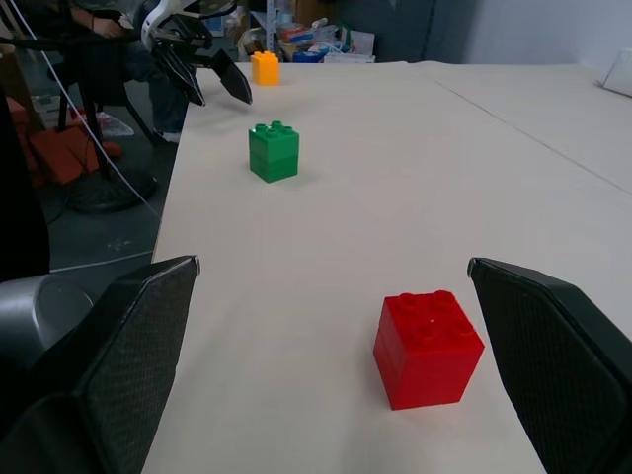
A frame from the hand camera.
Checking: how far is pixel x=279, y=180 from my camera right now? I need it in centimetres. No need to be exact.
approximately 34 centimetres
the depth at pixel x=394, y=368? I need it in centimetres. No need to be exact.
approximately 16 centimetres
Say the depth of pixel x=190, y=197. I need it in centimetres. No need to be exact.
approximately 31 centimetres
